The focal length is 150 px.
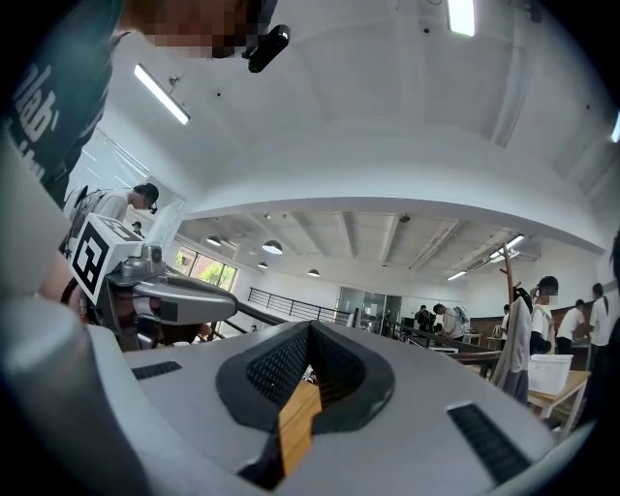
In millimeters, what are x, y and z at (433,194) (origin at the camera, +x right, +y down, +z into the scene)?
(1062, -480, 1021)

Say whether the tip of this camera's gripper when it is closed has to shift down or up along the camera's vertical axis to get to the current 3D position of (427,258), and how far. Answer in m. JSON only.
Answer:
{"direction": "down", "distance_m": 0.270}

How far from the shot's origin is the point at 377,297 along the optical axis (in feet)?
22.205

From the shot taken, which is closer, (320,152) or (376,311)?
(320,152)

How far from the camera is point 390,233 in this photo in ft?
13.686

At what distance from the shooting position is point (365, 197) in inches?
48.62

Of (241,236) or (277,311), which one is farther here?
(277,311)

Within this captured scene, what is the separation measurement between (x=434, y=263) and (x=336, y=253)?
421.8cm

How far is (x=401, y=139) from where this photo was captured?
1.414 m

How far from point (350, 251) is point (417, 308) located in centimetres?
401.2

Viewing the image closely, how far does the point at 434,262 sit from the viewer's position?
470.1 centimetres

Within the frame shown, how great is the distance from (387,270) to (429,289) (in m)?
2.113

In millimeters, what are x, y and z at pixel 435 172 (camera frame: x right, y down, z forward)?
(1217, -751, 1094)

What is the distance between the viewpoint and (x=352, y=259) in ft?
23.518

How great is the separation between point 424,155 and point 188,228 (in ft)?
22.977

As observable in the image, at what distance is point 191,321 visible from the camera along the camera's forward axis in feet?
0.346

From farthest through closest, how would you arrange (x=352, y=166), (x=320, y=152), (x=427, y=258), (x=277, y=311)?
(x=277, y=311), (x=427, y=258), (x=320, y=152), (x=352, y=166)

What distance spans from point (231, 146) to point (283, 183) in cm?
222.1

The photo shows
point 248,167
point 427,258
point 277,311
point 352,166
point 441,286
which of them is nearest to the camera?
point 352,166

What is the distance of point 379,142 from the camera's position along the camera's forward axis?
4.954ft

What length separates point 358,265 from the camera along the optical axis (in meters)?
6.971

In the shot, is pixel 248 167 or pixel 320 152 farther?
pixel 248 167

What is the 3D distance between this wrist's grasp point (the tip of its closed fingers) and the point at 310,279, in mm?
7647

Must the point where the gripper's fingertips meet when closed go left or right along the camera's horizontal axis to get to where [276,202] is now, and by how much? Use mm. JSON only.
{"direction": "left", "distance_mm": 406}

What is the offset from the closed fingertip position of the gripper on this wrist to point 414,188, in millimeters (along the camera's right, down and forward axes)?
(924, -598, 1001)

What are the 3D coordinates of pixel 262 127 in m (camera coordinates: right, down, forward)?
(-0.932, -2.276, 2.199)

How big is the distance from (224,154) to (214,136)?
50.6cm
